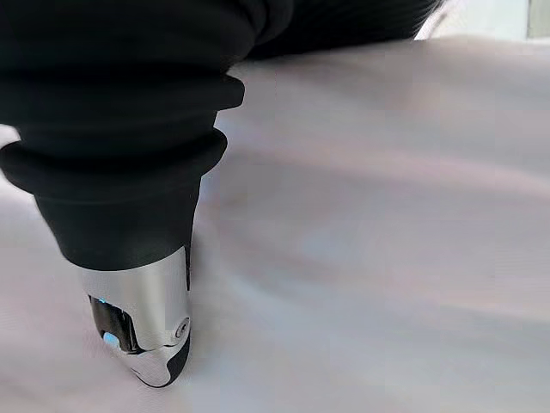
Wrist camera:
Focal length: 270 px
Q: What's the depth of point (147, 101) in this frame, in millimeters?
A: 83
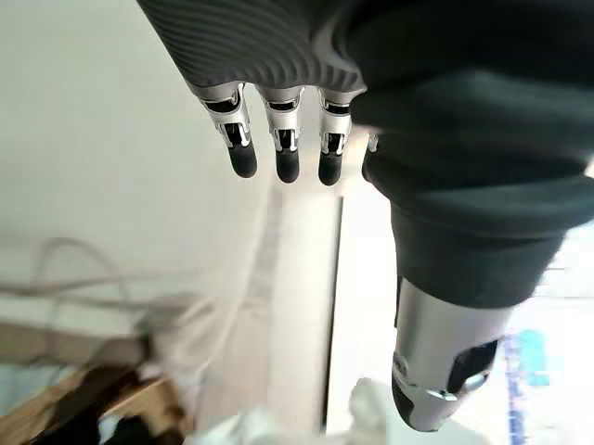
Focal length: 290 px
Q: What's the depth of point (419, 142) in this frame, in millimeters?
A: 57
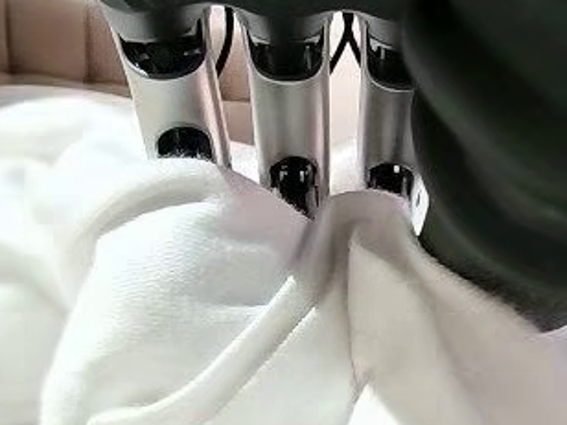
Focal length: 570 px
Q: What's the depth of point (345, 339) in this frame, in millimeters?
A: 79
